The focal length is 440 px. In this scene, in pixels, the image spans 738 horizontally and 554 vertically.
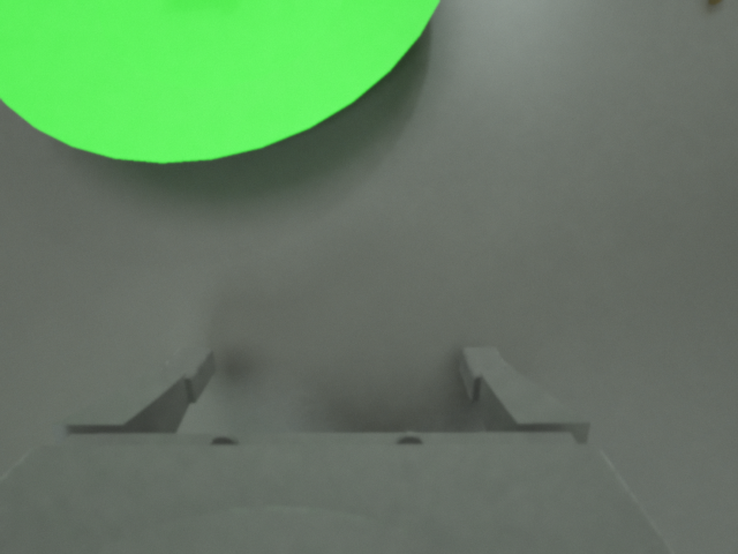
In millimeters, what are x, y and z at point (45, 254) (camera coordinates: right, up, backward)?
(-115, 8, -156)

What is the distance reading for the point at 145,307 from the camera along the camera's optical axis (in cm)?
14.9

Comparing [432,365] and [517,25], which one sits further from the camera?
[517,25]

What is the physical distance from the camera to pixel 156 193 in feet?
0.52

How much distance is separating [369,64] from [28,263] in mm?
138

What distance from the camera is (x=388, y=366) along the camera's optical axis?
0.452 feet

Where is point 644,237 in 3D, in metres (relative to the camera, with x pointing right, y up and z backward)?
(0.088, 0.013, -0.141)

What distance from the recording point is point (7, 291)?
6.06 inches

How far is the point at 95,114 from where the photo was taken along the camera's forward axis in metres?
0.15

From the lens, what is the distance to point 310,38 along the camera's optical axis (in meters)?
0.16

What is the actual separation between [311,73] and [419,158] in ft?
0.16

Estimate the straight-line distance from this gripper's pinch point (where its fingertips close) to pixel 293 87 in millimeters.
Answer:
94

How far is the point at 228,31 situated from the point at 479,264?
12.9 centimetres

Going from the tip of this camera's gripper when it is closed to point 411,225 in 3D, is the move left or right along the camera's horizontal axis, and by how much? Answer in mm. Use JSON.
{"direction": "right", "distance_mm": 24}

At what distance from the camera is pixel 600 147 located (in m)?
0.15

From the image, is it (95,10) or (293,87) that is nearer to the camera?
(293,87)

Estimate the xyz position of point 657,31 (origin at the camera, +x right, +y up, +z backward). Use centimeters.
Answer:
(10.4, 8.8, -15.9)

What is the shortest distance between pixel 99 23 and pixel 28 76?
0.04m

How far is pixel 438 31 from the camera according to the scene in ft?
0.54

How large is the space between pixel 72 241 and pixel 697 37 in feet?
0.77

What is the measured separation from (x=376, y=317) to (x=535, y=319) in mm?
50

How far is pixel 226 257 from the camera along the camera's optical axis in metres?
0.15

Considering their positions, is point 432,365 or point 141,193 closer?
point 432,365

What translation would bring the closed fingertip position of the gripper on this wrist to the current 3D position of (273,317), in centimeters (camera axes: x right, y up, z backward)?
(-2.2, 1.1, -1.5)
